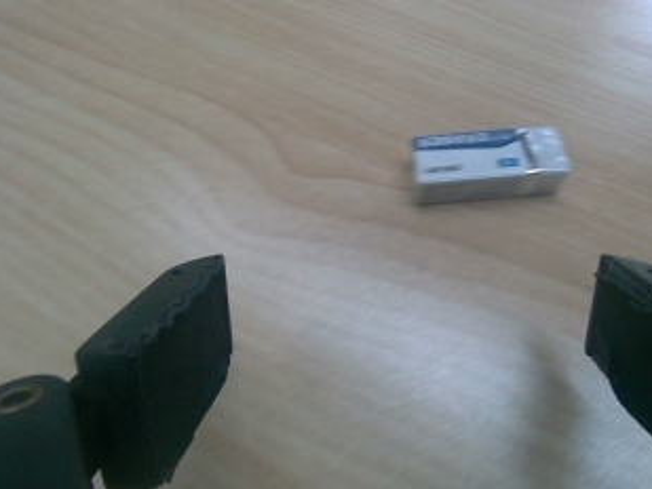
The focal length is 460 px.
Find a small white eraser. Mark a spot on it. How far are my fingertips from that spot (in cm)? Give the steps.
Where the fingertips would meet: pixel (404, 287), depth ~ 11.2 cm
Small white eraser: pixel (490, 163), depth ~ 12.8 cm
Ahead = object depth - fingertip depth = 12.8 - 11.2 = 1.6 cm
Right of the fingertips ~ 2.5 cm
Down from the fingertips ~ -3.4 cm
Straight-line distance = sqrt(ahead**2 + right**2 + down**2) = sqrt(1.6**2 + 2.5**2 + (-3.4)**2) = 4.5 cm
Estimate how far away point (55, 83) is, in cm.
16.8
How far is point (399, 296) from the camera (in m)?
0.122
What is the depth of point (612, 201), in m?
0.134
